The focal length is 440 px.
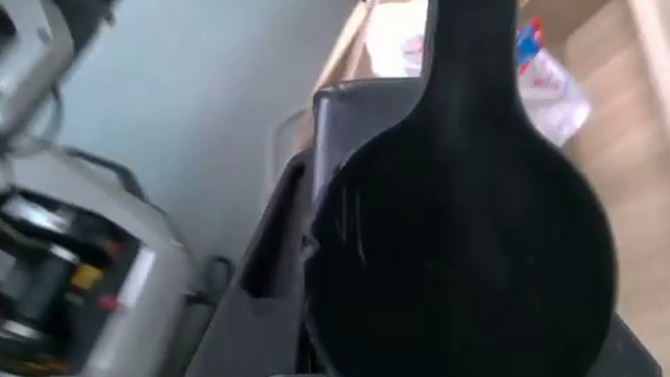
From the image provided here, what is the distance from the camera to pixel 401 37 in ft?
2.118

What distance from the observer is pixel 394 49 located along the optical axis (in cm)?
63.7

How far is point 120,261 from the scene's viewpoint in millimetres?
833

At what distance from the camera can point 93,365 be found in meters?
0.741

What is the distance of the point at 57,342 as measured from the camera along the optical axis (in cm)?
76.0

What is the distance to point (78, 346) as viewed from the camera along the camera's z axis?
768 mm

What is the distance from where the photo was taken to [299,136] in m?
1.299

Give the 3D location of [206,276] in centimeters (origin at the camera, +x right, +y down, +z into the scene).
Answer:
(-31.4, 21.5, 108.6)

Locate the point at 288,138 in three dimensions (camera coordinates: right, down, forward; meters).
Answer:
(-0.148, -0.164, 1.420)

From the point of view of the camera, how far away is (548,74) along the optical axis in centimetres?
65.7

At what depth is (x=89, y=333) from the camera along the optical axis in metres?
0.776

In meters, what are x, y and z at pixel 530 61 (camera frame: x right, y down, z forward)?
(0.296, -0.193, 0.650)
